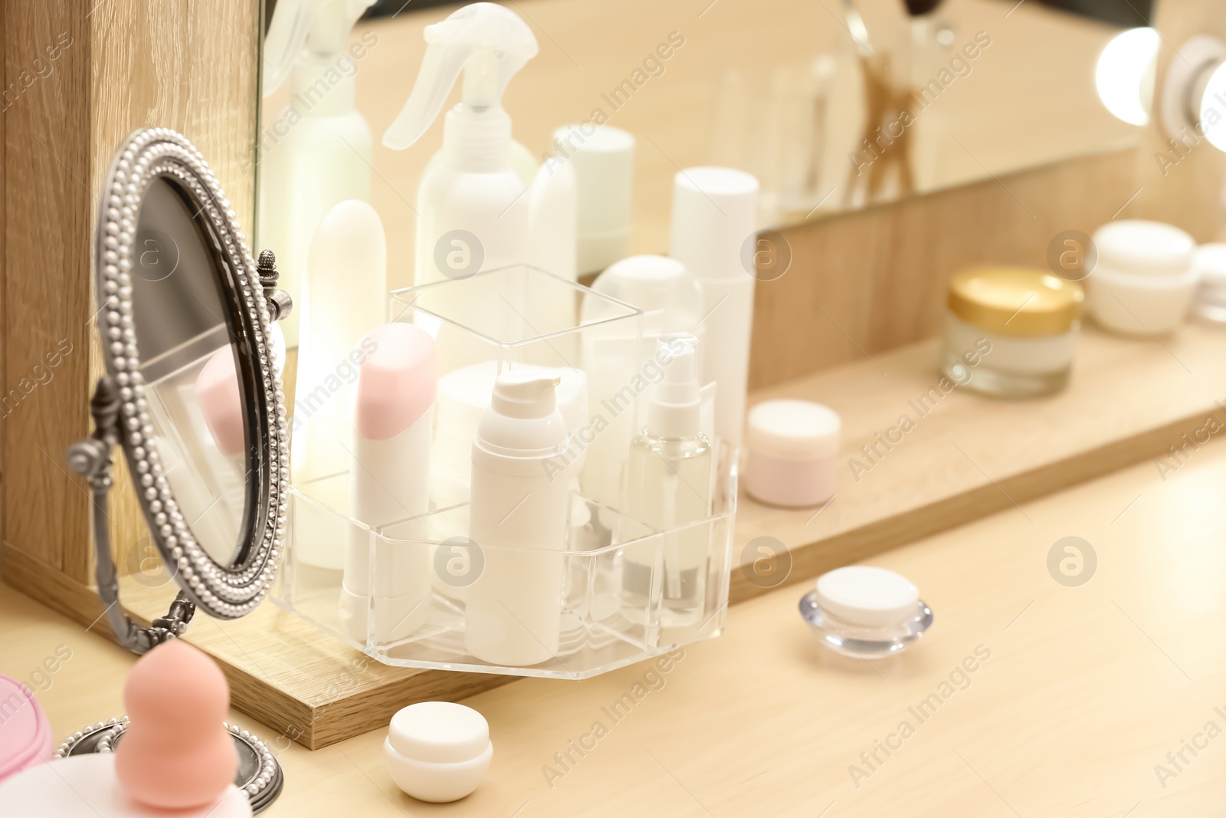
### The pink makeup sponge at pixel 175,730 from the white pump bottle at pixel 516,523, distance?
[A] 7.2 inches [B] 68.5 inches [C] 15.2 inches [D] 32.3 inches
A

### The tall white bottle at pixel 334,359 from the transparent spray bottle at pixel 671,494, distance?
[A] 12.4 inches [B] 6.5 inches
B

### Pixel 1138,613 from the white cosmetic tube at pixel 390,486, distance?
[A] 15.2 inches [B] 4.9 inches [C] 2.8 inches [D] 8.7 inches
A

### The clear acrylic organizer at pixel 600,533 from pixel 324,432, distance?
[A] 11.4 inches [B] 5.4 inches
B

